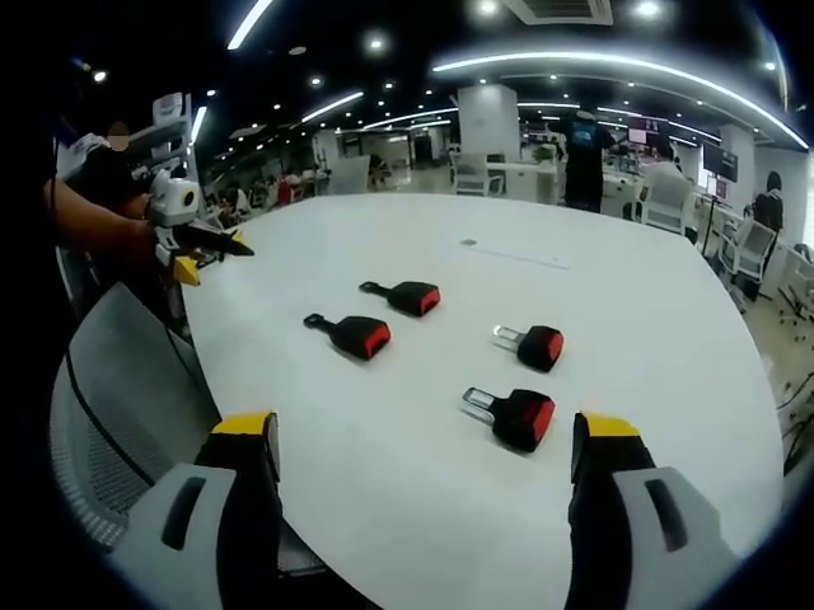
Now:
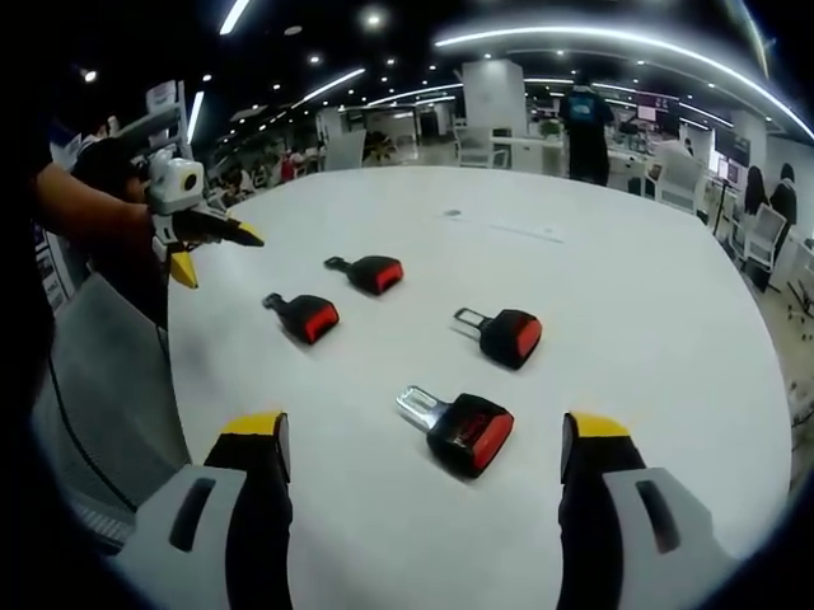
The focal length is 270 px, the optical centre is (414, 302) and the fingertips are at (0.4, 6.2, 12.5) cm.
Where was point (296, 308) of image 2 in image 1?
[348, 328]
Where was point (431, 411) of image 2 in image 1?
[491, 404]
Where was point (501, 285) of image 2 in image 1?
[524, 305]
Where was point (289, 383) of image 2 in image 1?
[351, 392]
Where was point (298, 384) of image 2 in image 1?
[361, 393]
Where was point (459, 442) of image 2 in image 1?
[520, 423]
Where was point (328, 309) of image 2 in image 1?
[382, 328]
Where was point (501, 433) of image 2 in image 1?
[547, 417]
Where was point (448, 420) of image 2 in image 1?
[508, 408]
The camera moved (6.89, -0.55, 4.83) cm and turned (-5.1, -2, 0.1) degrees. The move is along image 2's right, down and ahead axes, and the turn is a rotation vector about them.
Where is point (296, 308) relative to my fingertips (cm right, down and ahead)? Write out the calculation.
Match in image 1: (348, 328)
Lens distortion: too large to triangulate
Estimated depth ≈ 29.9 cm
Right of the camera ≈ -13.9 cm
Down from the camera ≈ 0.7 cm
Offset = (right, down, depth) − fingertips = (-13.9, 0.7, 29.9) − (0.4, 6.2, 12.5) = (-14.3, -5.5, 17.4) cm
Between the fingers? no
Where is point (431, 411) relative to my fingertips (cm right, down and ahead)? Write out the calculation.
Match in image 1: (491, 404)
Lens distortion: too large to triangulate
Estimated depth ≈ 20.1 cm
Right of the camera ≈ 1.4 cm
Down from the camera ≈ 8.6 cm
Offset = (right, down, depth) − fingertips = (1.4, 8.6, 20.1) − (0.4, 6.2, 12.5) = (1.0, 2.4, 7.6) cm
Between the fingers? no
